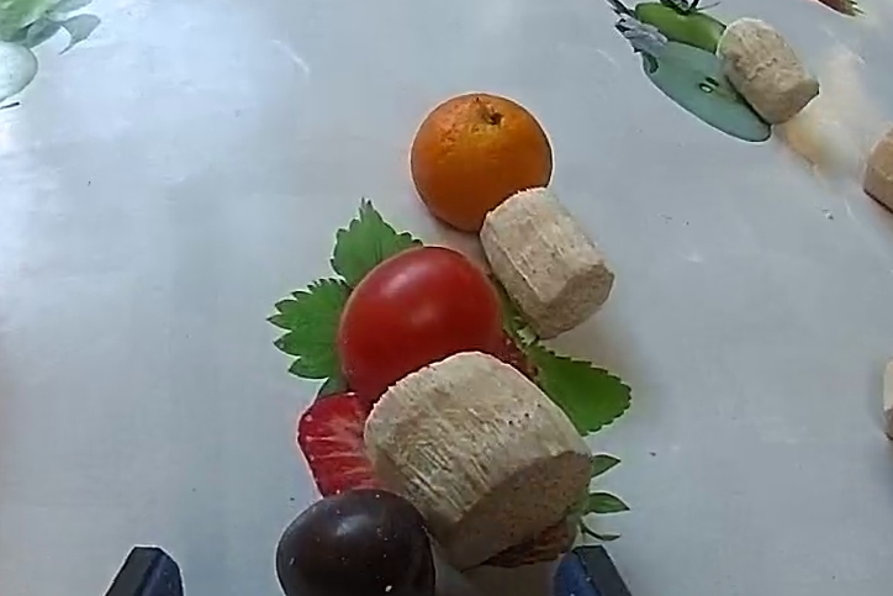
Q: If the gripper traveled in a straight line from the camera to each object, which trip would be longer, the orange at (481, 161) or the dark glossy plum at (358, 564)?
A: the orange
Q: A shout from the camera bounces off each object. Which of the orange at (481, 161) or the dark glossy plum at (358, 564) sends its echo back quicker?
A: the dark glossy plum
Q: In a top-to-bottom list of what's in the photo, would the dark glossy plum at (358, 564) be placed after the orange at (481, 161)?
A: yes
